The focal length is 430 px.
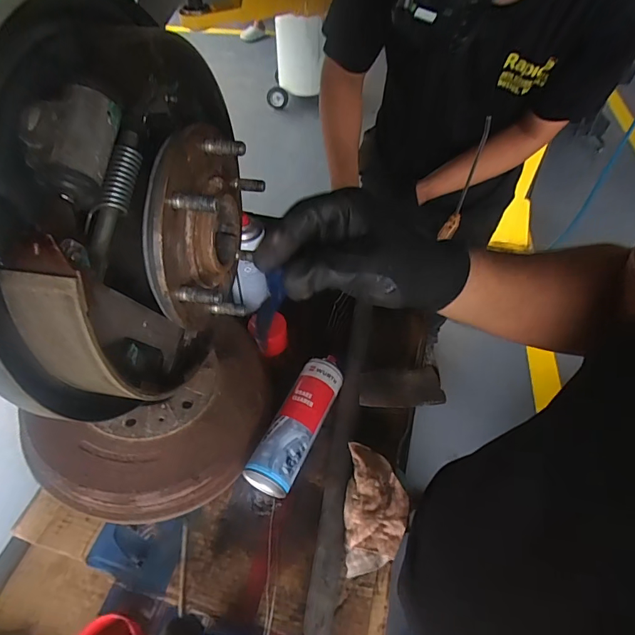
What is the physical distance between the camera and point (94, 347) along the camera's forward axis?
269 mm

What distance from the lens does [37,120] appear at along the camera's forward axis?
25.5 centimetres

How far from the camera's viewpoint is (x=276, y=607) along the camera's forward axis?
50.5 cm

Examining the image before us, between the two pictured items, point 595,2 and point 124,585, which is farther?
point 595,2

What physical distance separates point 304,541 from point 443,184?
688 millimetres

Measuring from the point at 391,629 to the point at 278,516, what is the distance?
2.508ft

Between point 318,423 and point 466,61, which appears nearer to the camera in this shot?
point 318,423

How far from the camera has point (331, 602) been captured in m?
0.484

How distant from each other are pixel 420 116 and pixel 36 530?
0.913m

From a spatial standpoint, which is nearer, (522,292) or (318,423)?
(522,292)

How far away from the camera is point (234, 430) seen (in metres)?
0.572

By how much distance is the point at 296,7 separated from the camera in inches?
42.72

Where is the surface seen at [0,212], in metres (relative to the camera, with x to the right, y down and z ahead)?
(-0.186, -0.062, 0.251)

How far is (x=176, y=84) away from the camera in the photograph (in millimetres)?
376

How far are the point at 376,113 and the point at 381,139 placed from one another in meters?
0.174

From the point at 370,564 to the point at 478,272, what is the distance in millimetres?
355

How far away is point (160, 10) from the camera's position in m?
0.945

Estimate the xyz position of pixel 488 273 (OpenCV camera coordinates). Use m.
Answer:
(0.134, -0.034, 0.334)

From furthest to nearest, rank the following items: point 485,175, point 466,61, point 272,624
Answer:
point 485,175 > point 466,61 > point 272,624

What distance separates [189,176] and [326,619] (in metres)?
0.479

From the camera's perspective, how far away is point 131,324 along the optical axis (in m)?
0.342

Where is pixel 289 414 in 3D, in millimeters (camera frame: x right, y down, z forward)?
(-40, 135, 595)

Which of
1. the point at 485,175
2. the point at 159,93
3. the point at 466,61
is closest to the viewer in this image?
the point at 159,93
